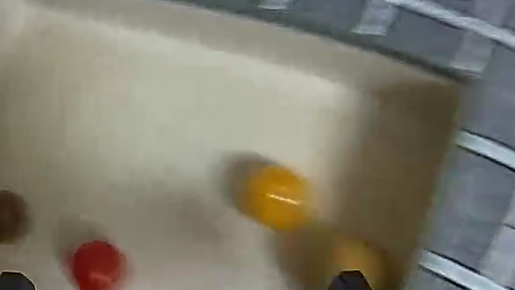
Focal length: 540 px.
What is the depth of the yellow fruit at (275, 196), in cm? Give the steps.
Real size ≈ 2.3 cm
Edges: (244, 184), (309, 210)
Size in pixels = √((309 - 244)² + (210 - 184)²) = 70 px
Depth = focal length · real size / size in pixels = 540 · 2.3 / 70 = 17.7 cm
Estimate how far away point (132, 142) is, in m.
0.215
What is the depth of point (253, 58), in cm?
20.5
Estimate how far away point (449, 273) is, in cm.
15.9
